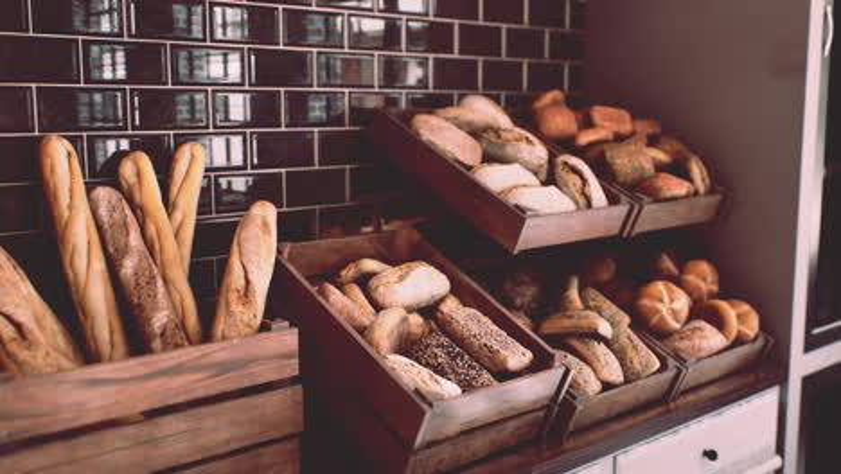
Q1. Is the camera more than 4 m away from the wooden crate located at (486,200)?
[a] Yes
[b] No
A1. b

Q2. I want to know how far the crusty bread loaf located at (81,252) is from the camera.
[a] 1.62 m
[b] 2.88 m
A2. a

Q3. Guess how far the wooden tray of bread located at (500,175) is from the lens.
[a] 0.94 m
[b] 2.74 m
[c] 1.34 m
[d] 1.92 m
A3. d

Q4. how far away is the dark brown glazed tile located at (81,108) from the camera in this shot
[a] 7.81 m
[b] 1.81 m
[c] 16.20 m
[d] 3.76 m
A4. b

